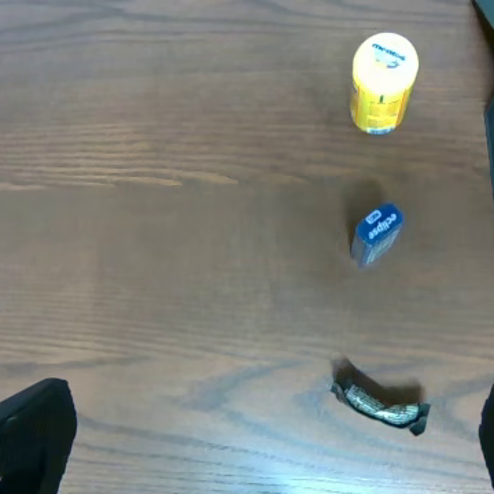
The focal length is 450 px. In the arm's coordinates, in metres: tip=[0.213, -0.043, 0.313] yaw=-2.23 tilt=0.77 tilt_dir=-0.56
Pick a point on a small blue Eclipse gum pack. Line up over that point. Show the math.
Small blue Eclipse gum pack: at (378, 228)
Going straight down, the gripper lands at: (303, 394)
Error right in the picture ≈ 0.063 m
Error up in the picture ≈ 0.128 m
Picture right, in the arm's axes = (cos(yaw), sin(yaw)) = (cos(-2.23), sin(-2.23)) = (-0.612, -0.790)
Picture up, in the arm's axes = (-sin(yaw), cos(yaw)) = (0.790, -0.612)
Move = error right × picture right + error up × picture up = 0.063 × (-0.612, -0.790) + 0.128 × (0.790, -0.612) = (0.063, -0.128) m
Goal = tip + move = (0.213, -0.043) + (0.063, -0.128) = (0.276, -0.171) m
Distance to move = √(0.063² + (-0.128)²) = 0.143 m
Lined up before the move (within 0.02 m)? 0.143 ≥ 0.02, so no
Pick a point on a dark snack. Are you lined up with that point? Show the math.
Dark snack: at (375, 400)
Going straight down, the gripper lands at: (303, 394)
Error right in the picture ≈ 0.059 m
Error up in the picture ≈ -0.003 m
Picture right, in the arm's axes = (cos(yaw), sin(yaw)) = (cos(-2.23), sin(-2.23)) = (-0.612, -0.790)
Picture up, in the arm's axes = (-sin(yaw), cos(yaw)) = (0.790, -0.612)
Move = error right × picture right + error up × picture up = 0.059 × (-0.612, -0.790) + (-0.003) × (0.790, -0.612) = (-0.038, -0.045) m
Goal = tip + move = (0.213, -0.043) + (-0.038, -0.045) = (0.175, -0.088) m
Distance to move = √((-0.038)² + (-0.045)²) = 0.059 m
Lined up (within 0.02 m)? 0.059 ≥ 0.02, so no
